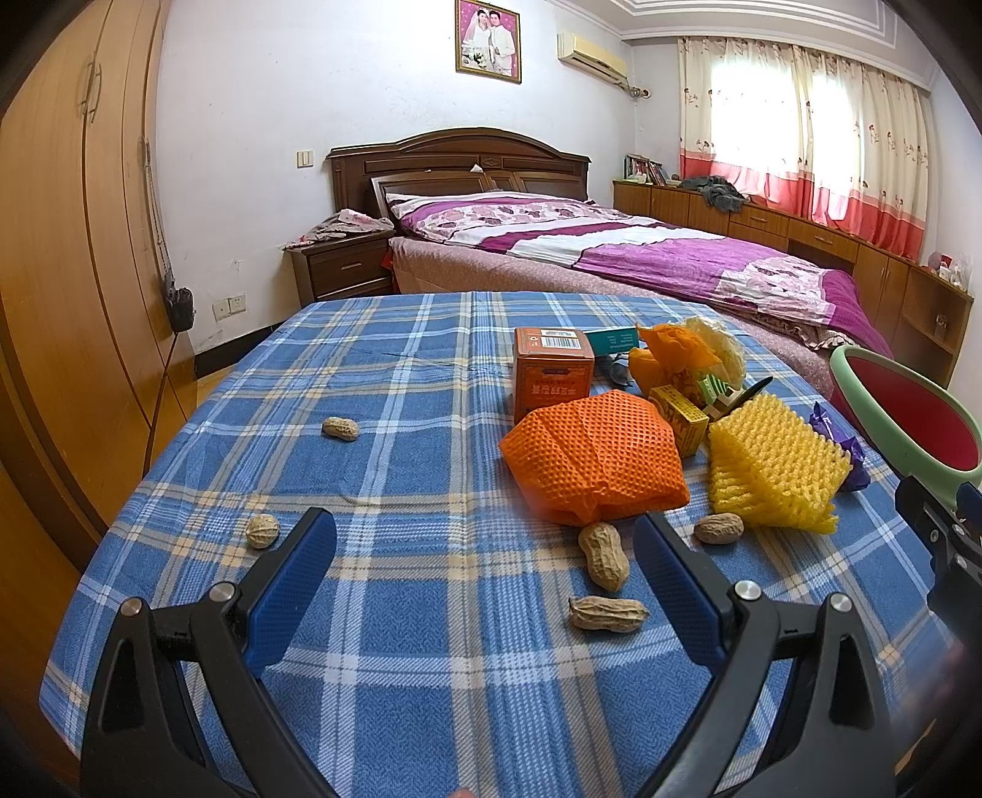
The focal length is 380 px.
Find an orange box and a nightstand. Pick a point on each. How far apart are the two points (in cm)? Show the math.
Orange box: at (553, 358), depth ≈ 20.6 cm
Nightstand: at (345, 267), depth ≈ 154.7 cm
Difference across the image ≈ 90.6 cm
Depth difference = 154.7 - 20.6 = 134.1 cm
Total distance = √(difference across the image² + depth difference²) = √(90.6² + 134.1²) = 161.8 cm
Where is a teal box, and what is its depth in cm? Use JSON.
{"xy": [618, 339], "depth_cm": 27.2}
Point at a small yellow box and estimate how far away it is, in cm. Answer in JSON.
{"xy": [683, 417], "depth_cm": 19.3}
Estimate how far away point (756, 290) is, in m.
0.673
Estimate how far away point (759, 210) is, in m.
2.084
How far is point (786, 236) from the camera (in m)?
1.983
